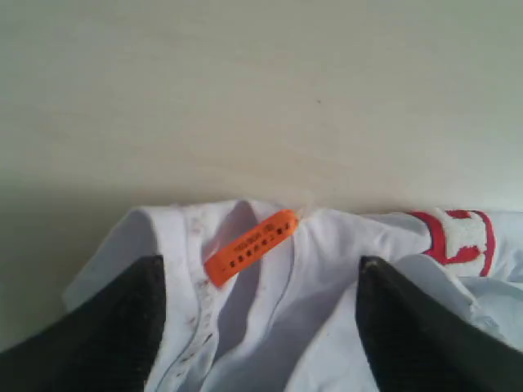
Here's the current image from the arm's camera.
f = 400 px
Q1. Estimate how much forward motion is left before the fingertips draw level with the orange neck tag near (249, 246).
A1. Approximately 0.074 meters.

Q2. In which direction and by how much should the end effector translate sideways to align with the orange neck tag near (249, 246)?
A2. 0.007 meters left.

